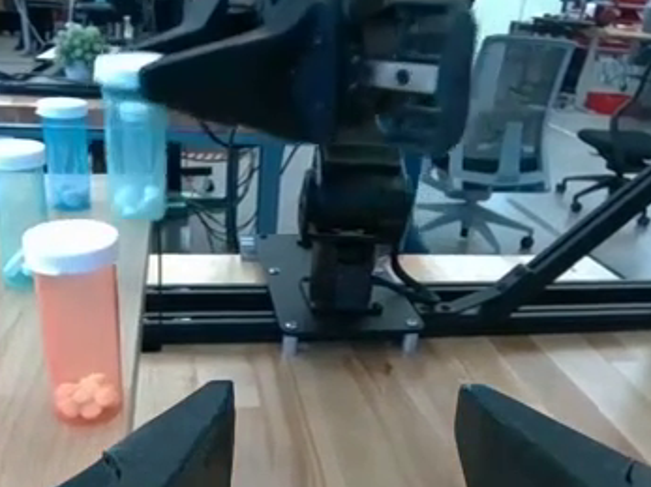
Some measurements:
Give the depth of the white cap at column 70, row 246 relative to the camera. It's roughly 16.7 centimeters from the lens.
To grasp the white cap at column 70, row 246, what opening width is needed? I'd say 2.5 centimeters.
